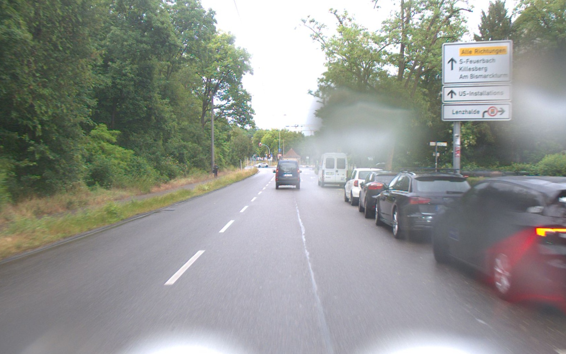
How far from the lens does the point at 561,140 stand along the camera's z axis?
37.5 m

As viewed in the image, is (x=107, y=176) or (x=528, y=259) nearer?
(x=528, y=259)

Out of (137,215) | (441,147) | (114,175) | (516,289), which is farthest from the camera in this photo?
(441,147)

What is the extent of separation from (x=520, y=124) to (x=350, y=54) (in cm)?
1249

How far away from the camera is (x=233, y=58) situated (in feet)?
239

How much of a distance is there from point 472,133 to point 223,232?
2750 cm

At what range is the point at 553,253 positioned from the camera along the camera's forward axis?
5.96 metres

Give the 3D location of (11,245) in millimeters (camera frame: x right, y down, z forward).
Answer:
(-5066, 1207, 10816)

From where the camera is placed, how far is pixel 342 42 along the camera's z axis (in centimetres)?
3207

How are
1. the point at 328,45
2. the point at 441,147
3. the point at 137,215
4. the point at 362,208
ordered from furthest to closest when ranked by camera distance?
the point at 441,147
the point at 328,45
the point at 362,208
the point at 137,215

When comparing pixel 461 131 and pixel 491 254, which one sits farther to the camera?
pixel 461 131

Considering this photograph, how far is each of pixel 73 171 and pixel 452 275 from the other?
66.7 feet

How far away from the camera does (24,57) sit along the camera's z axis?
22369 millimetres

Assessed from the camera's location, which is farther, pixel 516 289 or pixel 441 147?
pixel 441 147

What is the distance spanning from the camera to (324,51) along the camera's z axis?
32809 millimetres

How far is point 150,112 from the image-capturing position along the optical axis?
45.4m

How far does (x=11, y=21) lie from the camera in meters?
19.0

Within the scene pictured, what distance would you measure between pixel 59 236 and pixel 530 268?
10240 millimetres

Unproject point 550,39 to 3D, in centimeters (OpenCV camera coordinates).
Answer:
(1664, -811, 3479)

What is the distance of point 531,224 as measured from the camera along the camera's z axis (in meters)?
6.12

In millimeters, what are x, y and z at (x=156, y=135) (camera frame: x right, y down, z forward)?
(-10054, -3126, 45528)

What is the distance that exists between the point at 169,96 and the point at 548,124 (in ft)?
108

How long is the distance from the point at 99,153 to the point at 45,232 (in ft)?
79.4
